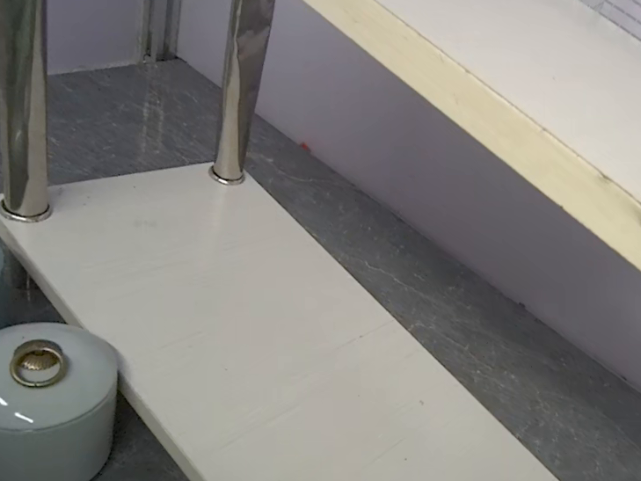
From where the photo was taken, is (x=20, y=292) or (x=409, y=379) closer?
(x=409, y=379)

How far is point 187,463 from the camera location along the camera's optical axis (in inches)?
15.34

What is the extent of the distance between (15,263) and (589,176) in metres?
0.48

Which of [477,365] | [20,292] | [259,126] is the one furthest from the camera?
[259,126]

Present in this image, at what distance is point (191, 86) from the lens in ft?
2.89

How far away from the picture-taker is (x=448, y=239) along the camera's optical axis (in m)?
0.73

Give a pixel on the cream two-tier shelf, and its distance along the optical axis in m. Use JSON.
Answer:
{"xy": [299, 404], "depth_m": 0.436}

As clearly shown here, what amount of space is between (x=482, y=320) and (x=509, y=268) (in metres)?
0.07

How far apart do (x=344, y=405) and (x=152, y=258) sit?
0.19 meters

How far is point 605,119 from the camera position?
0.616ft

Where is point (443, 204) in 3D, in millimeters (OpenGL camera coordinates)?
(153, 42, -722)

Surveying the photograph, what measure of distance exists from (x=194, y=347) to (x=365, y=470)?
146mm

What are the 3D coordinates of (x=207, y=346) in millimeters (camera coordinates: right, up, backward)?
(-73, -72, -462)

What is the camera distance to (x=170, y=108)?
82.7 centimetres

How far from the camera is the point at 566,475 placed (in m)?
0.51

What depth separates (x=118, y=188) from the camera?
22.54 inches

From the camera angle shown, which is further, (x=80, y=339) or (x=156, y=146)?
(x=156, y=146)

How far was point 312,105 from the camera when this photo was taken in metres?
0.80
